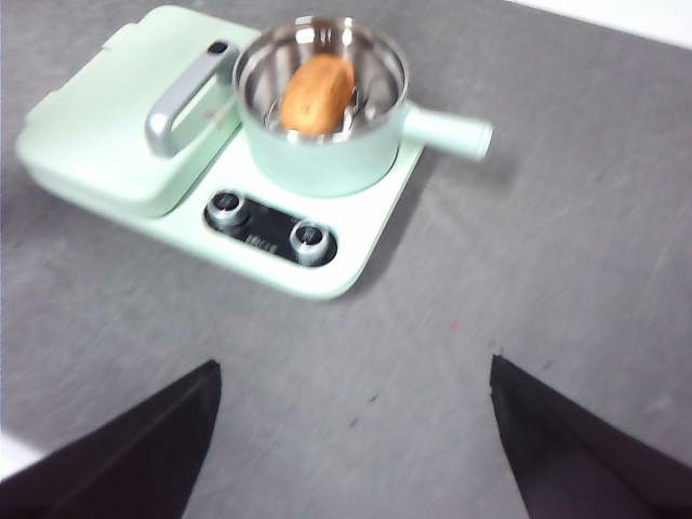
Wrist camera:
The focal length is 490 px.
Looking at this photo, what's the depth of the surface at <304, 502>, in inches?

15.4 in

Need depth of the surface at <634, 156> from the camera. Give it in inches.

22.6 in

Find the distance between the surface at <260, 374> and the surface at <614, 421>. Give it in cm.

31.4 cm

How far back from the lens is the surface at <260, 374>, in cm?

44.2 cm

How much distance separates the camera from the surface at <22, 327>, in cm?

46.1 cm

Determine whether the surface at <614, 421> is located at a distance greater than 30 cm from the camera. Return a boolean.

True

